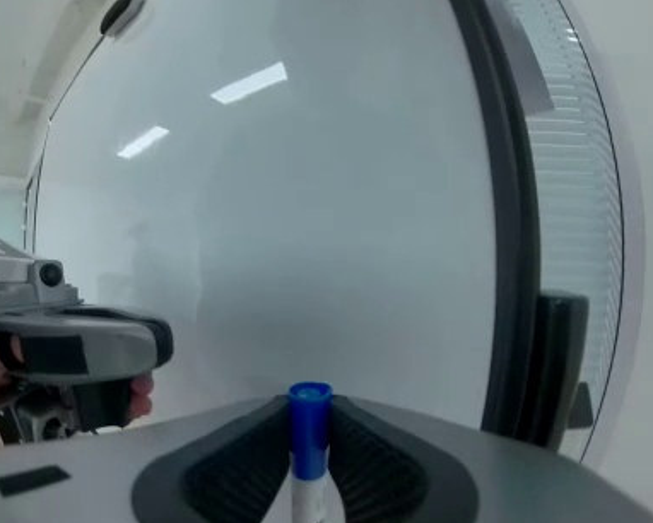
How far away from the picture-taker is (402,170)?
0.131 m

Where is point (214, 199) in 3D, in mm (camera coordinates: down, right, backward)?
(-49, -86, -186)

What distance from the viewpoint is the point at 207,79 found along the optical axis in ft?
0.639

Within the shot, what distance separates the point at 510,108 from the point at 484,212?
5.6cm

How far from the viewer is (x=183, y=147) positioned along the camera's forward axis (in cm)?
20.4

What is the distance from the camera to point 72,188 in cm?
36.1

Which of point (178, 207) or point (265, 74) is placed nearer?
point (265, 74)

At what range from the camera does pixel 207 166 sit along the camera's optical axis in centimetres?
19.0

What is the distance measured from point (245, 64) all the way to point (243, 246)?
0.503 feet

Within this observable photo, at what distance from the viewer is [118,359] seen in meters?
0.093

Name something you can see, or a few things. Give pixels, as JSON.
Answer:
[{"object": "whiteboard marker", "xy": [308, 520]}]

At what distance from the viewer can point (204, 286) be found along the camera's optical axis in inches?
7.48

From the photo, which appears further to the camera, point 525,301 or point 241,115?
point 241,115

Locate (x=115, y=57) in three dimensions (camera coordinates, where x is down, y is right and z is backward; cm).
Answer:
(-38.5, -38.0, -31.3)

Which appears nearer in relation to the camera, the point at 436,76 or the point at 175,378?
the point at 436,76

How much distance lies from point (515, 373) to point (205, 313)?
0.206m

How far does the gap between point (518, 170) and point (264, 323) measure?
169mm

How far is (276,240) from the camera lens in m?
0.163
